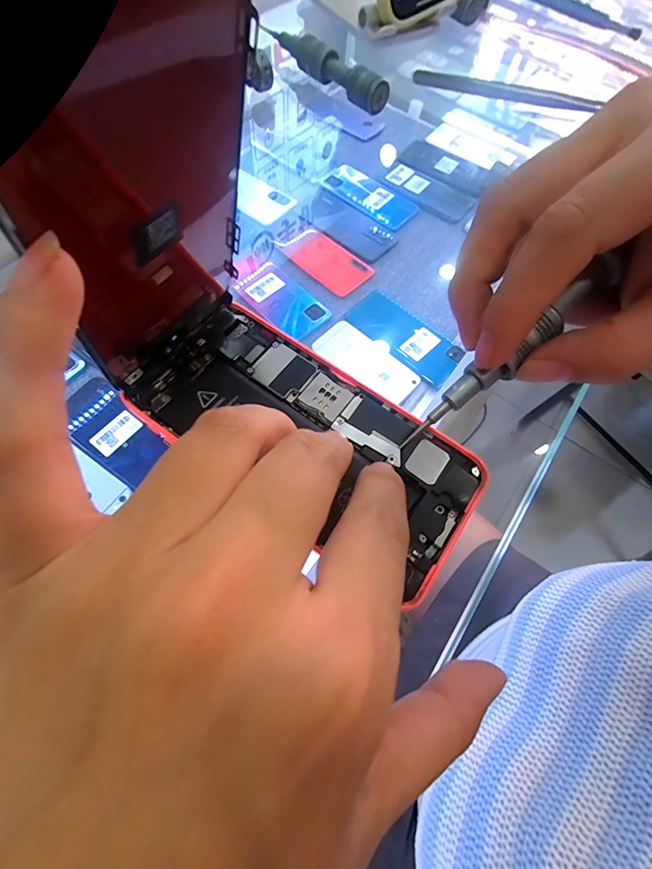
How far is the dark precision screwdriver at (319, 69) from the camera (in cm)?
23.8
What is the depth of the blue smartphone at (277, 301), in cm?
51.8
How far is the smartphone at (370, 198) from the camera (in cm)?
62.5
